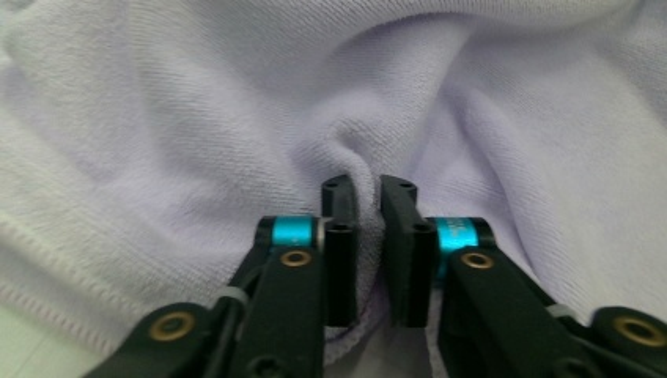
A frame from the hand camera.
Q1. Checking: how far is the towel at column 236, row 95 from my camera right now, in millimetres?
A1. Around 126 mm.

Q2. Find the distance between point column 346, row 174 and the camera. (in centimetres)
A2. Depth: 10.6 cm.

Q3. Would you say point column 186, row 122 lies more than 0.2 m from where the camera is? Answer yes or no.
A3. No

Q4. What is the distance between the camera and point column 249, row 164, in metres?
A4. It's 0.105 m away.

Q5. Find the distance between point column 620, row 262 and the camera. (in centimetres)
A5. 10.2 cm, roughly.

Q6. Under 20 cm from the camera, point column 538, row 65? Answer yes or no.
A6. Yes

